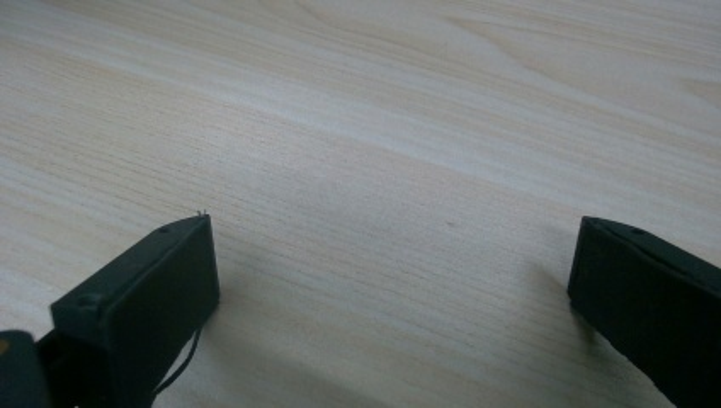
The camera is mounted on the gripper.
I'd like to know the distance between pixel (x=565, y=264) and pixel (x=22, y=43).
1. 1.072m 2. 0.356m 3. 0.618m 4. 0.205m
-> 4.
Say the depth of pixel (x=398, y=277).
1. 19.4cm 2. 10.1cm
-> 2.
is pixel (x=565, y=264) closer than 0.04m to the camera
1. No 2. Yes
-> 1.
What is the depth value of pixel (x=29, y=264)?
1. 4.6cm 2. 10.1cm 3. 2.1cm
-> 2.
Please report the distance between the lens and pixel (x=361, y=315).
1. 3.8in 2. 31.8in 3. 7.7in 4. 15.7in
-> 1.
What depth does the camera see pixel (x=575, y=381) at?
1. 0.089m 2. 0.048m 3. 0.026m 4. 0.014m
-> 1.
